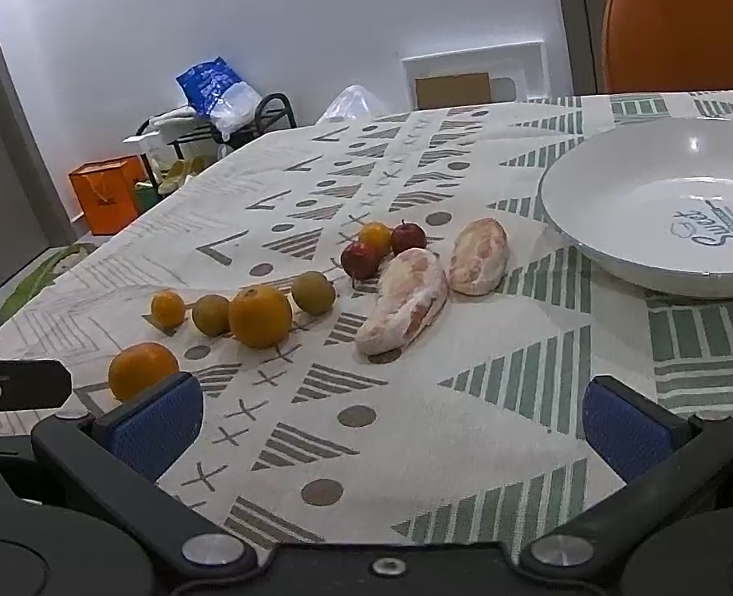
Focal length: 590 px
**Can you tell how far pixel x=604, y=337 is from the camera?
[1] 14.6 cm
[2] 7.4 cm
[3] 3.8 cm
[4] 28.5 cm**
4

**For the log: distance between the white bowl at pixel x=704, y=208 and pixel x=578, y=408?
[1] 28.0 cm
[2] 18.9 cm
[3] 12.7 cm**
2

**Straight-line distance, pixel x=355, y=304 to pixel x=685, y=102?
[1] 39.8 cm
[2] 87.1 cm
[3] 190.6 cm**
1

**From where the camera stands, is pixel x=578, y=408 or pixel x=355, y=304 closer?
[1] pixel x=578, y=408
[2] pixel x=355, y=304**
1

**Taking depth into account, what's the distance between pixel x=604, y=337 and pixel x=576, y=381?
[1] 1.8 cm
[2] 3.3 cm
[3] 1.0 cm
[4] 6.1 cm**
2

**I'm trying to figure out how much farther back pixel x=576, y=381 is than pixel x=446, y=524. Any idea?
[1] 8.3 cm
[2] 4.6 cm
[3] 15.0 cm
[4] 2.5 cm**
2

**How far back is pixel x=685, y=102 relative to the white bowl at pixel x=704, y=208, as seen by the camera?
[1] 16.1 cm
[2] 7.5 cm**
1

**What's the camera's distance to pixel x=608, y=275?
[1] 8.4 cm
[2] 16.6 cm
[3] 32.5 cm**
3

